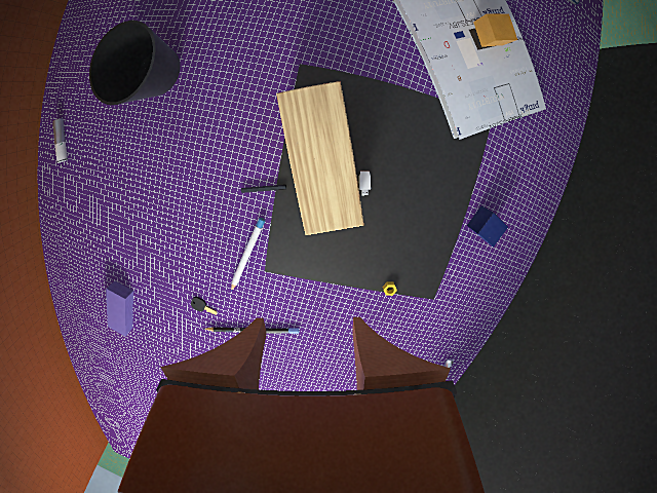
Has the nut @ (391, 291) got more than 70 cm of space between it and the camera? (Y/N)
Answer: N
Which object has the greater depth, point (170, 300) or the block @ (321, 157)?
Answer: point (170, 300)
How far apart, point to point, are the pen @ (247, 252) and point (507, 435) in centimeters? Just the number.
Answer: 62
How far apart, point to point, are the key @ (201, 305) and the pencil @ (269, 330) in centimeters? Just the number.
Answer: 10
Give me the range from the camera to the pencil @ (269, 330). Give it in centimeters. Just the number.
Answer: 40
